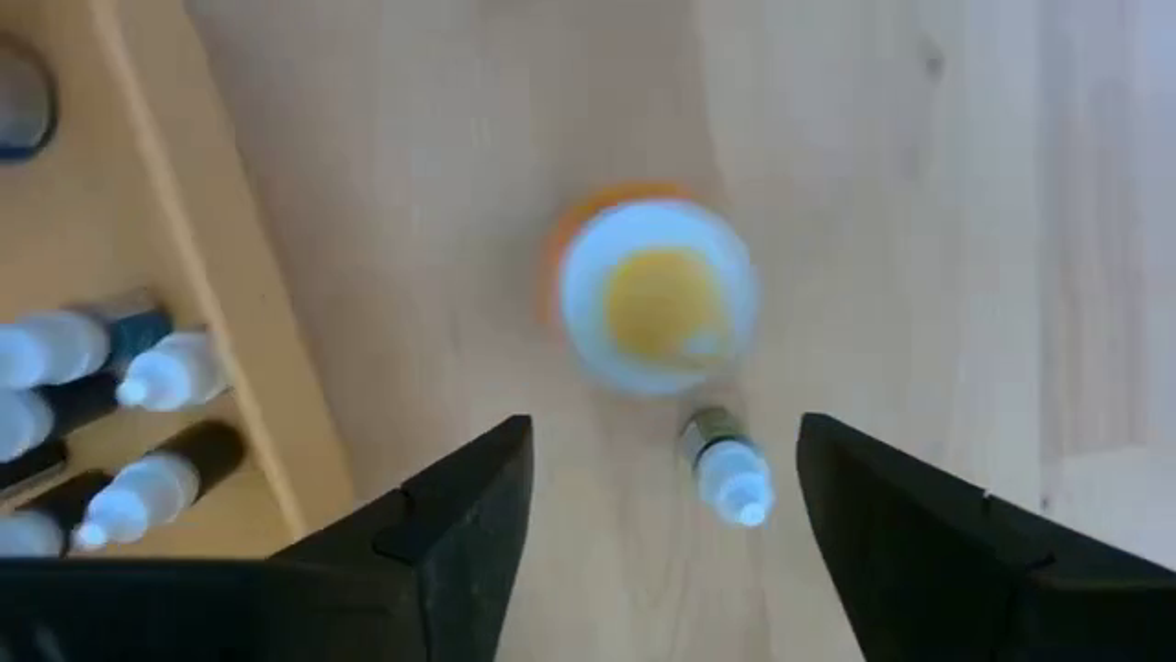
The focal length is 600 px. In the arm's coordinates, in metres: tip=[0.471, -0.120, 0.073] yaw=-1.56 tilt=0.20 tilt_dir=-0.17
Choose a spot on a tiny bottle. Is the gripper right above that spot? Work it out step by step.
Tiny bottle: at (160, 484)
Where the gripper would land: (616, 355)
Error right in the image ≈ -0.119 m
Error up in the image ≈ -0.025 m
Image right, in the arm's axes = (cos(yaw), sin(yaw)) = (cos(-1.56), sin(-1.56)) = (0.011, -1.000)
Image up, in the arm's axes = (-sin(yaw), cos(yaw)) = (1.000, 0.011)
Move = error right × image right + error up × image up = -0.119 × (0.011, -1.000) + (-0.025) × (1.000, 0.011) = (-0.026, 0.119) m
New position = tip + move = (0.471, -0.120) + (-0.026, 0.119) = (0.445, -0.001) m
Distance to move = √((-0.026)² + 0.119²) = 0.122 m
Lined up (within 0.02 m)? 0.122 ≥ 0.02, so no
